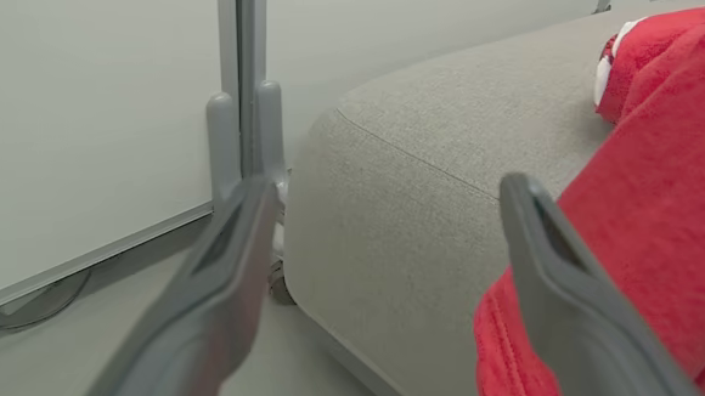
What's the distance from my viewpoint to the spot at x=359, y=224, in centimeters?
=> 52.4
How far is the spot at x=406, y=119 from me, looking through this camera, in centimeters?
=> 52.1
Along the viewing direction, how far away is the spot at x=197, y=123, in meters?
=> 0.792
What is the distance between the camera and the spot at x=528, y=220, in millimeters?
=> 86
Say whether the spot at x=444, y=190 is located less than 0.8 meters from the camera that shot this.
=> yes
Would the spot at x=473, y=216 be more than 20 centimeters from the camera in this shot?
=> yes
